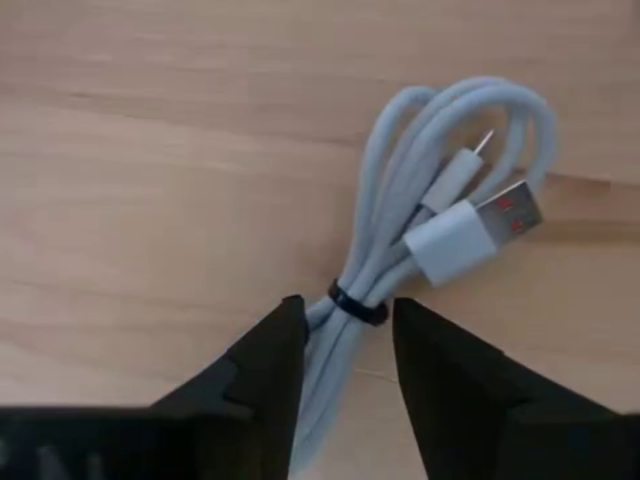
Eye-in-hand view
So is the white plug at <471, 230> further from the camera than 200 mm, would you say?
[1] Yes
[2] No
2
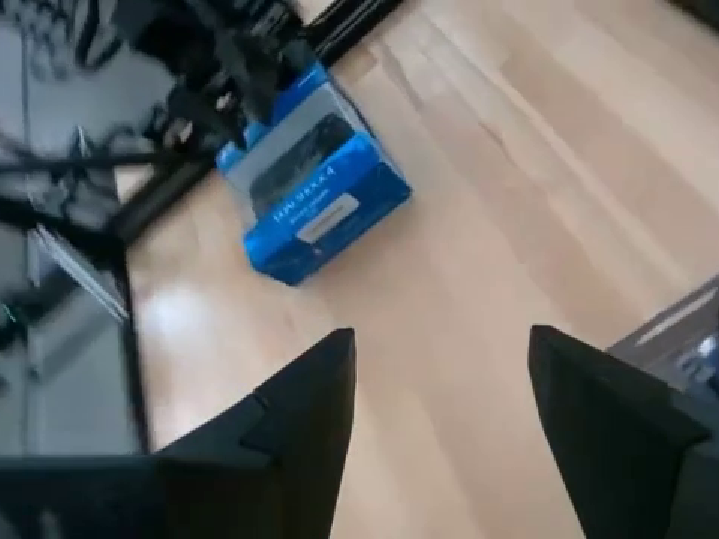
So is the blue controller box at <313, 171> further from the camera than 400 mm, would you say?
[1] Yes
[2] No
1
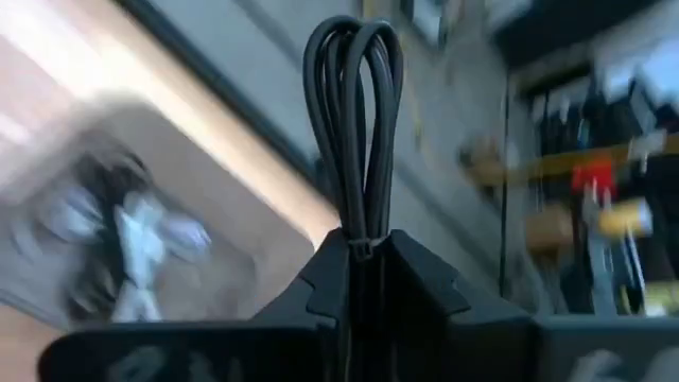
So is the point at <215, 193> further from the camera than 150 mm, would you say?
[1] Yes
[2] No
1
